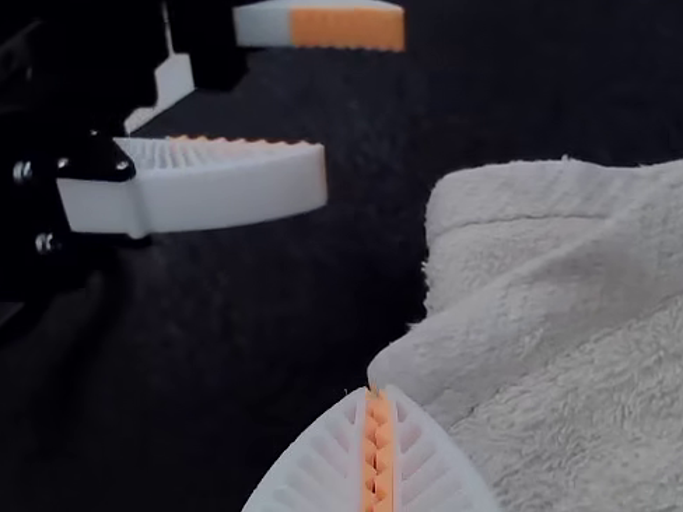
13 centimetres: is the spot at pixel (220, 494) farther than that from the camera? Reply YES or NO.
YES.

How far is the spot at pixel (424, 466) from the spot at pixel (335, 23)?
Estimated: 17.0 centimetres.

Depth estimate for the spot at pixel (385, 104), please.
I'd estimate 30.3 centimetres.

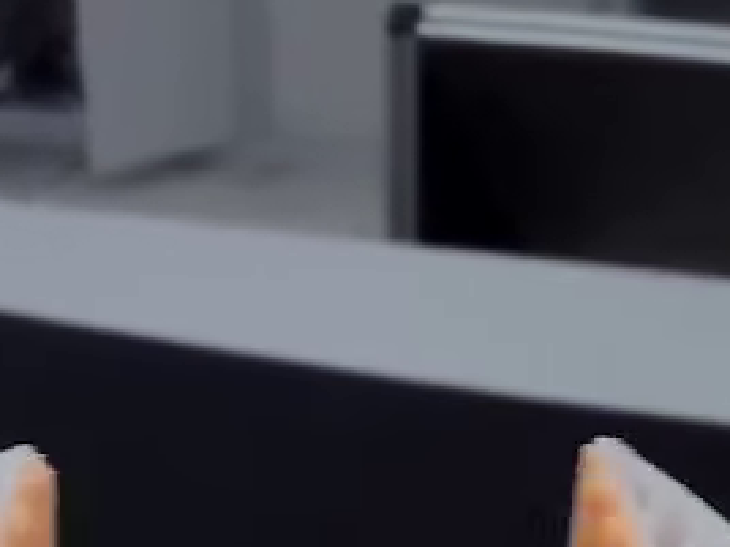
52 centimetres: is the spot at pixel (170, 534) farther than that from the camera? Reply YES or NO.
YES.

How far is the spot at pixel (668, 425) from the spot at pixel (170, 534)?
Estimated: 29.2 centimetres.

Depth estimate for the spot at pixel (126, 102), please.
I'd estimate 385.1 centimetres.

